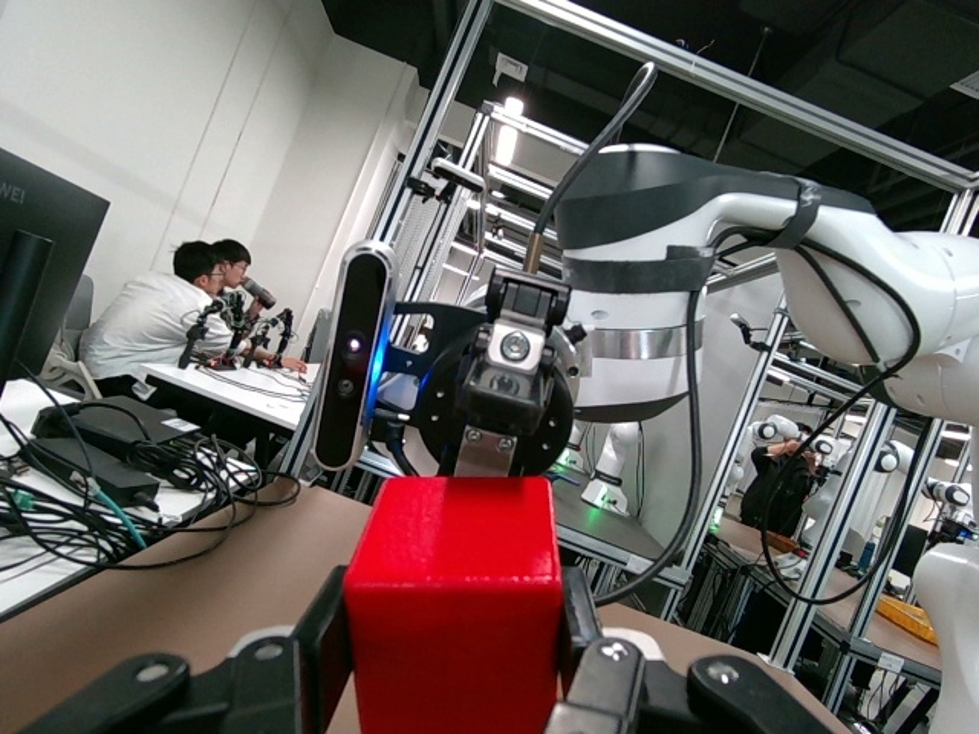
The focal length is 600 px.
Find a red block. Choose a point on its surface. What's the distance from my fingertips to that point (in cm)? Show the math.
Where the fingertips would meet: at (457, 597), depth ≈ 16.4 cm
Red block: at (453, 600), depth ≈ 12.6 cm
Ahead = object depth - fingertip depth = 12.6 - 16.4 = -3.8 cm
Right of the fingertips ≈ 0.2 cm
Down from the fingertips ≈ -1.4 cm
Total distance = sqrt(ahead^2 + right^2 + down^2) = sqrt((-3.8)^2 + 0.2^2 + (-1.4)^2) = 4.1 cm
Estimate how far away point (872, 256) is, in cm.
43.3
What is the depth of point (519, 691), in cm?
13.3
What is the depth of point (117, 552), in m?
0.739
